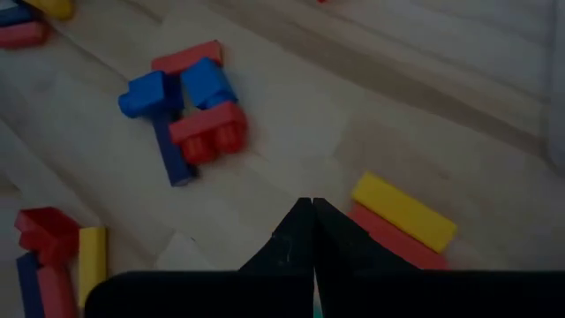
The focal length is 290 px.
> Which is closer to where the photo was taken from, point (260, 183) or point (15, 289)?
point (260, 183)
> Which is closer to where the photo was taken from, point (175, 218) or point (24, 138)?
point (175, 218)
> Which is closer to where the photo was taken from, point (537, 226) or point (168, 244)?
point (537, 226)
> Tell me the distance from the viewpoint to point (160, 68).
29 cm
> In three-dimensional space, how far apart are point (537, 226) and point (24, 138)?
53 cm
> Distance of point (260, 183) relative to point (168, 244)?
11 cm
